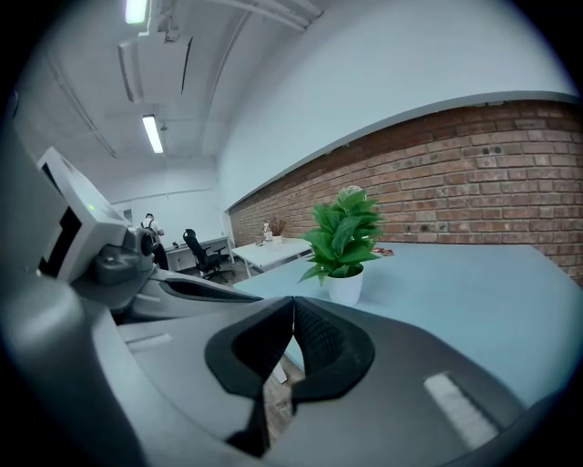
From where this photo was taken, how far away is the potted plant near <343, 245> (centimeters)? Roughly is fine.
27 centimeters
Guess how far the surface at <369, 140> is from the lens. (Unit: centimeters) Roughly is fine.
68 centimeters
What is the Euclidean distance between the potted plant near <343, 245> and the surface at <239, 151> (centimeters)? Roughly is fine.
220 centimeters
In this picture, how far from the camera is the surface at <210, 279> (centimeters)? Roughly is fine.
227 centimeters
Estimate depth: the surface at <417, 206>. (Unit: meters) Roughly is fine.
0.57 meters
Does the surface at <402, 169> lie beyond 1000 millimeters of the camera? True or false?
false
